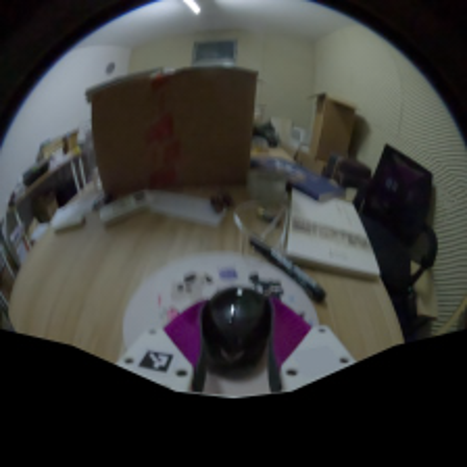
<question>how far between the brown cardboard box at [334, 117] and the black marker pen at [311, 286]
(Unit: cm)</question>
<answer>201.1 cm</answer>
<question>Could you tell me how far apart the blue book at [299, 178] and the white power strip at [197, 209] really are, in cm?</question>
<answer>29.6 cm</answer>
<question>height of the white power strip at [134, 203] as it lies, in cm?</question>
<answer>1.9 cm</answer>
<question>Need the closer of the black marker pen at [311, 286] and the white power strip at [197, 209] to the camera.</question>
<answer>the black marker pen</answer>
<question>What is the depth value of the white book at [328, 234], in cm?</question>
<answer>29.7 cm</answer>
